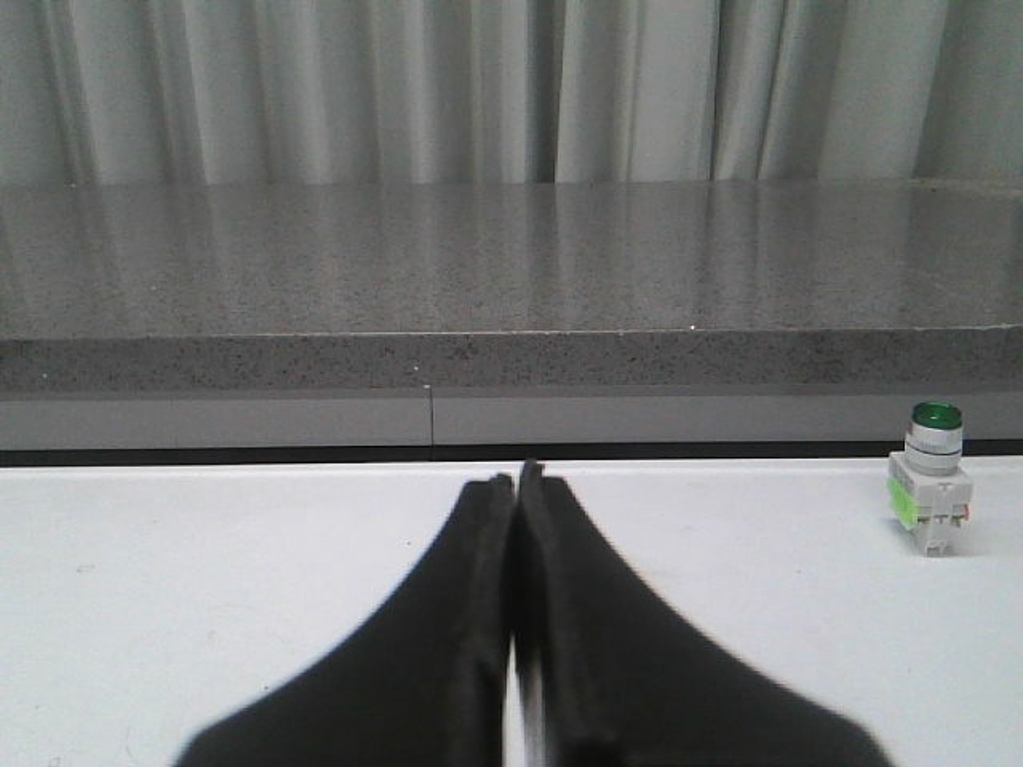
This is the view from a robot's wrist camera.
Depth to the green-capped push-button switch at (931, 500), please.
Approximately 42.4 cm.
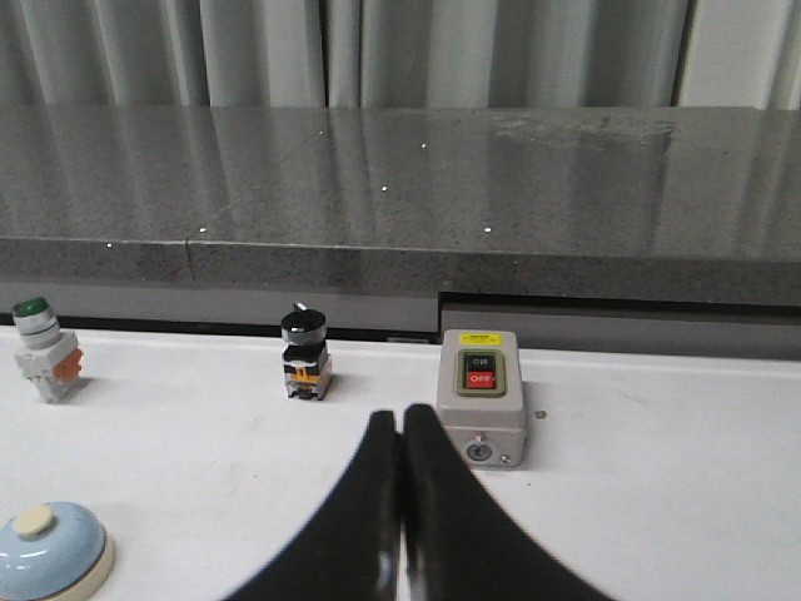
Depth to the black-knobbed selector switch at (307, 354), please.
Approximately 47.1 cm.
